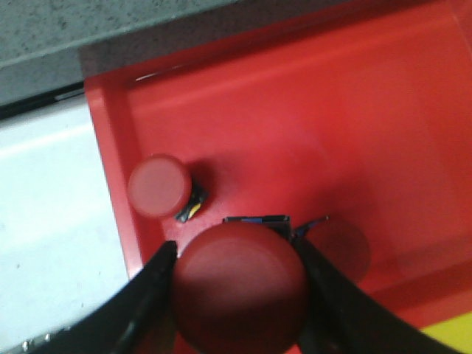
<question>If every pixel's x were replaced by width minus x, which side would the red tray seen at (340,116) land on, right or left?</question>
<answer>left</answer>
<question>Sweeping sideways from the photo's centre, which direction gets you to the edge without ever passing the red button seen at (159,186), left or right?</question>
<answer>right</answer>
